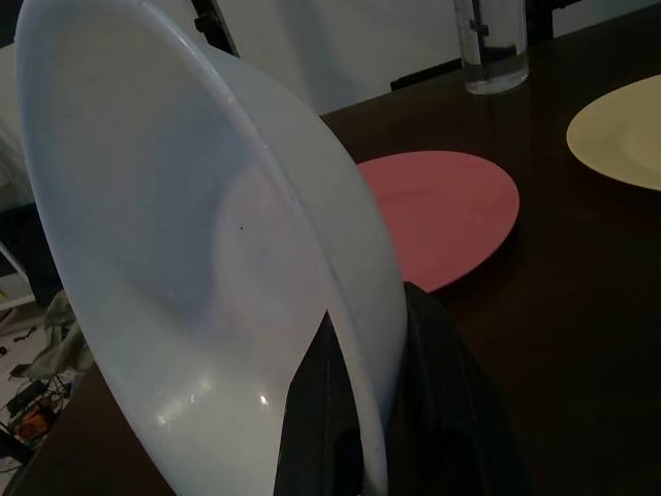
3D dist the white plate located at (x=208, y=259) to the spot at pixel (x=144, y=442) (cm) = 7.4
3D dist the spot at pixel (x=537, y=84) to the spot at pixel (x=498, y=227) (cm) = 27.6
3D dist the spot at pixel (x=124, y=302) to the spot at pixel (x=458, y=419) (cm) = 14.5
3D dist the spot at pixel (x=85, y=307) to the spot at pixel (x=452, y=276) (cm) = 18.4
less depth (the spot at pixel (x=458, y=419) vs the spot at pixel (x=124, y=302)) = spot at pixel (x=458, y=419)
farther one between the spot at pixel (x=144, y=442) and the spot at pixel (x=452, y=276) = spot at pixel (x=452, y=276)
depth to the white plate located at (x=208, y=259) (cm) = 16.5
